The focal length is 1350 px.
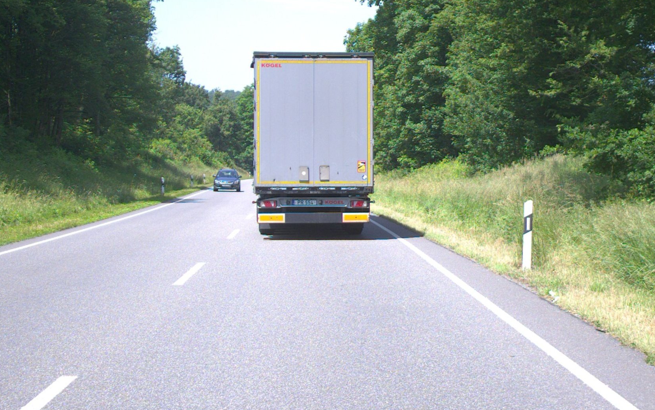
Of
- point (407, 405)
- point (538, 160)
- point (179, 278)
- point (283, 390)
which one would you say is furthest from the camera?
point (538, 160)

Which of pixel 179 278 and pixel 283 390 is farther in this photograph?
pixel 179 278

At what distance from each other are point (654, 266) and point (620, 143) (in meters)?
11.7

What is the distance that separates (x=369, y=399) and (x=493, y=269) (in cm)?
1167

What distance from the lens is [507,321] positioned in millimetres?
13540

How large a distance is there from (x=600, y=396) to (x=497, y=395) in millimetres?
692

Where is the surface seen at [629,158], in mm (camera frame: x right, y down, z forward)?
(6802, -1049, 30416)

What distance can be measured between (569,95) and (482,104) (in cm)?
333

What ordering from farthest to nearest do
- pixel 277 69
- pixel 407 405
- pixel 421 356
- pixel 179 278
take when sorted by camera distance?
1. pixel 277 69
2. pixel 179 278
3. pixel 421 356
4. pixel 407 405

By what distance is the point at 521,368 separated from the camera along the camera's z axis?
1042 centimetres

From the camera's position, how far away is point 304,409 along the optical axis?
871 cm

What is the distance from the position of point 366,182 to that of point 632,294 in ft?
38.6

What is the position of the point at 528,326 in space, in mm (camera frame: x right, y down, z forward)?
(1956, 1173, 13123)

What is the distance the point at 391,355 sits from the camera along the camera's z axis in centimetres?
1115

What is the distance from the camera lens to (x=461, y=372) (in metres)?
10.2

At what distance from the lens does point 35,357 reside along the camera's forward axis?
10.9 m

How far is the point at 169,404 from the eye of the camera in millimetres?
8874

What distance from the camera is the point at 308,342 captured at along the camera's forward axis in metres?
12.0

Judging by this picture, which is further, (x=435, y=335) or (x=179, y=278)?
(x=179, y=278)

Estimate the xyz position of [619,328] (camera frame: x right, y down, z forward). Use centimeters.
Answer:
(272, 114, 1257)

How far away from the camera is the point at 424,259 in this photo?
2289 centimetres

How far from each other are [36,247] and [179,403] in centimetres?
1775
